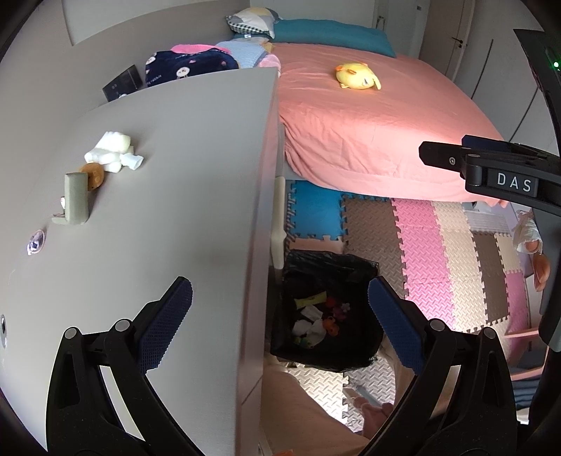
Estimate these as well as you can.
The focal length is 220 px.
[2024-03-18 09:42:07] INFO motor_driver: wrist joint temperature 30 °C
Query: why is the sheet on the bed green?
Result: it's not green, it's pinkish coral
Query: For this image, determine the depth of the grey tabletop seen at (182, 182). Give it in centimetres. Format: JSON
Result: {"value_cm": 19.0}
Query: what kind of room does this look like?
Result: a bedroom
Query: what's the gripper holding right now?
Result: nothing, it's empty
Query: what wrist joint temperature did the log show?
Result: the log showed a wrist joint temperature of 30 °c.
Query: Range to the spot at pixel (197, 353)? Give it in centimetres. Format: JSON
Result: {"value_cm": 11.6}
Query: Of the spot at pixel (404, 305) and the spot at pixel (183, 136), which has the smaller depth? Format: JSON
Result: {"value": "spot at pixel (404, 305)"}
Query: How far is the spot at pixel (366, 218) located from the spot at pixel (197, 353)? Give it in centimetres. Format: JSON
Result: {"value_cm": 102.8}
